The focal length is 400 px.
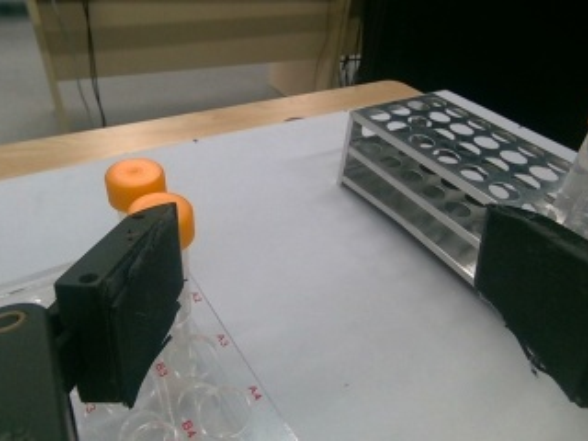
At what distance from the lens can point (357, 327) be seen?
24.8cm

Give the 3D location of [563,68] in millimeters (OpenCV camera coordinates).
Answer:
(624, -352, 928)

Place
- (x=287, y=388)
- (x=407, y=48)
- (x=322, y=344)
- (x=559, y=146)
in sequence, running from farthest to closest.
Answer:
1. (x=407, y=48)
2. (x=559, y=146)
3. (x=322, y=344)
4. (x=287, y=388)

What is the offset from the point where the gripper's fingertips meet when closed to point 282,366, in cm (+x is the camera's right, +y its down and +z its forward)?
(-1.5, 7.9, 11.0)

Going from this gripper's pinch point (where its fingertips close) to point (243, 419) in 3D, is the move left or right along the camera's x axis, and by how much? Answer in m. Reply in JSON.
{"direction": "left", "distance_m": 0.025}

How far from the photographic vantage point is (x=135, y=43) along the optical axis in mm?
1348

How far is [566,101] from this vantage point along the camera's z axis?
3.073ft

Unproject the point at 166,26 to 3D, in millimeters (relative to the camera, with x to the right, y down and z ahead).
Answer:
(-443, -671, 1368)

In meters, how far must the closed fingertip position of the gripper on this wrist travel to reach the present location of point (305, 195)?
0.240

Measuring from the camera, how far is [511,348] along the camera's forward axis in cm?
24.9

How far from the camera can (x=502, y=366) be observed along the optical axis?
0.237 metres

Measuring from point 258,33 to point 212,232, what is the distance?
4.719ft

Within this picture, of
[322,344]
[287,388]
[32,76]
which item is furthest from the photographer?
[32,76]

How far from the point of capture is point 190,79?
2247 millimetres

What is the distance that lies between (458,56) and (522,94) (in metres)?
0.245

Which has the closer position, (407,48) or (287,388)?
(287,388)

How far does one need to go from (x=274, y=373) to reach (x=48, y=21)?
1.414 meters

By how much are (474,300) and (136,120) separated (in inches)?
71.83

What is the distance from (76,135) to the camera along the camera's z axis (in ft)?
1.396

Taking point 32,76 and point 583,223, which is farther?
point 32,76

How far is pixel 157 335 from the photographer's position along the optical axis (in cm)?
8.0

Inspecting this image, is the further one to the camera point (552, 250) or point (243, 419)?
point (243, 419)

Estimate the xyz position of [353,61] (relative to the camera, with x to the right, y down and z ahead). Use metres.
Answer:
(0.260, -0.695, 1.746)

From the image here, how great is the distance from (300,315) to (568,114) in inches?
38.96

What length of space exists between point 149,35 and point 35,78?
1.205 meters

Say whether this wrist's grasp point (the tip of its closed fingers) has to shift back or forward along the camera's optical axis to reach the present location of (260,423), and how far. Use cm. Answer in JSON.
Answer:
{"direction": "forward", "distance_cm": 1.9}

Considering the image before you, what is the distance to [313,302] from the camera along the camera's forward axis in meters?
0.260
